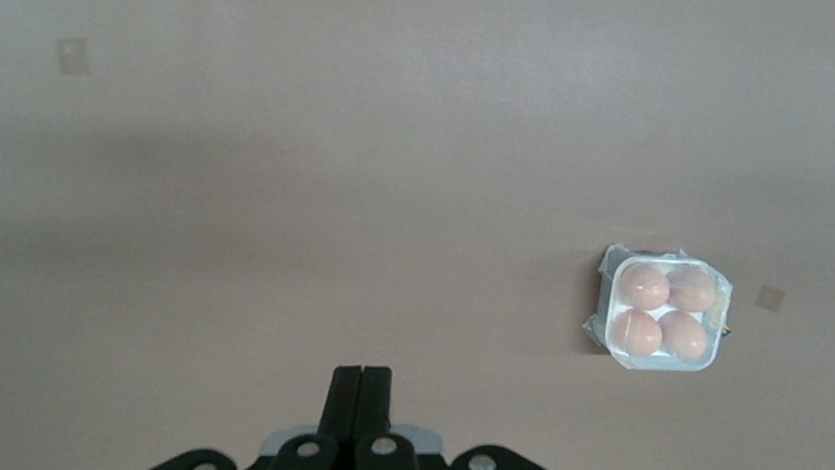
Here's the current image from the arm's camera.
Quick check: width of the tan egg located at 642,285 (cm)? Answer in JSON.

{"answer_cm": 4}

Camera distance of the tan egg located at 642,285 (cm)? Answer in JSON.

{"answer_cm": 53}

